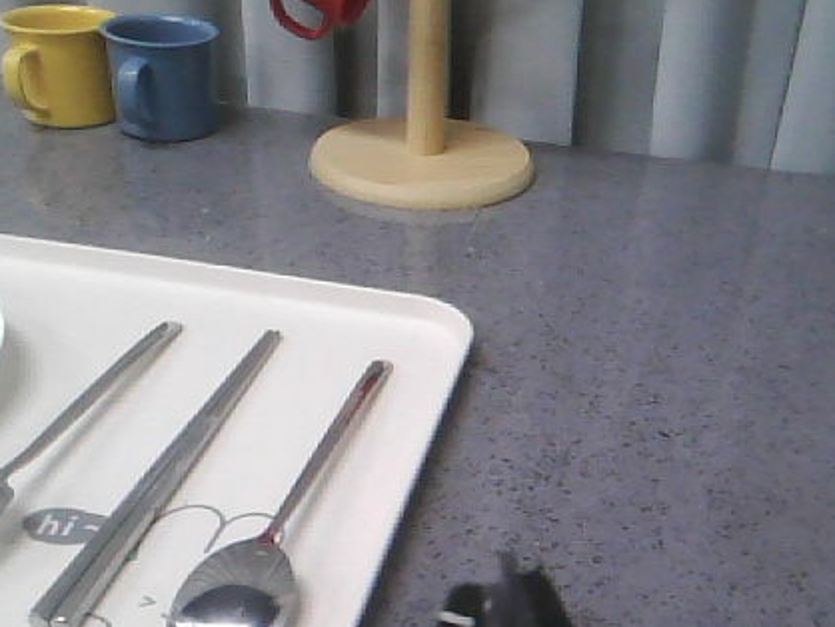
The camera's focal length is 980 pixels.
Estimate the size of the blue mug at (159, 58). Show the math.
Real size ≈ 9.0 cm
Opposite edges: (159, 14), (159, 140)
Apparent size = 140 - 14 = 126 px
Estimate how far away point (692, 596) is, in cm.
33.4
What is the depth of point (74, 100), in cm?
67.2
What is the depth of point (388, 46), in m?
0.710
